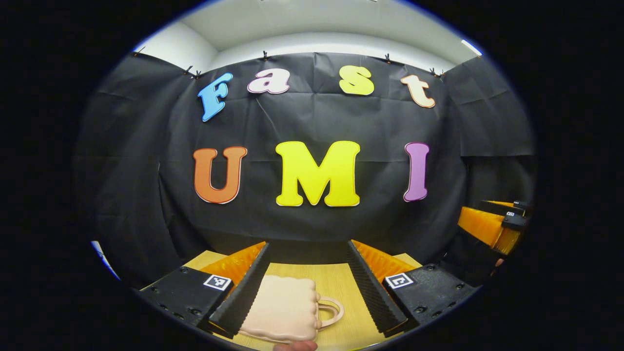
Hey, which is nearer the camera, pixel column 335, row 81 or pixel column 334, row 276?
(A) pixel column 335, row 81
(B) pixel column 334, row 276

(B)

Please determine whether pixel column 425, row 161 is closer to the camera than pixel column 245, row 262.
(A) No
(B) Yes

(A)

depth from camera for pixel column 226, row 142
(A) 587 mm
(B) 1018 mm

(A)

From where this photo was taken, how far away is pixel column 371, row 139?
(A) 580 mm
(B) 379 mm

(A)

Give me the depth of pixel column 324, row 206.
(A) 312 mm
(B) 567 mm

(B)

